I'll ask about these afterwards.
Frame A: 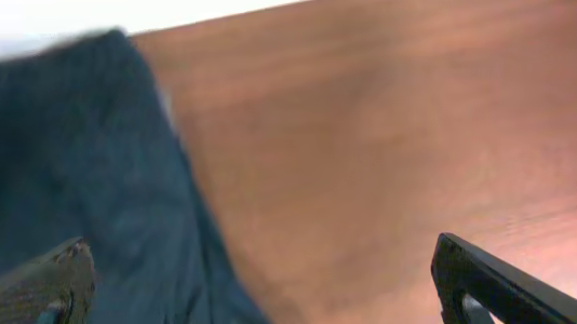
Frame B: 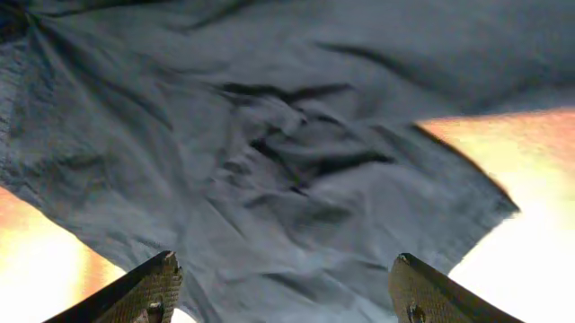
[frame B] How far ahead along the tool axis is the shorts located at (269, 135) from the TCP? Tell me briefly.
16.5 centimeters forward.
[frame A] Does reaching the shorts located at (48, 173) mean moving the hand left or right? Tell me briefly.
Left, that's it.
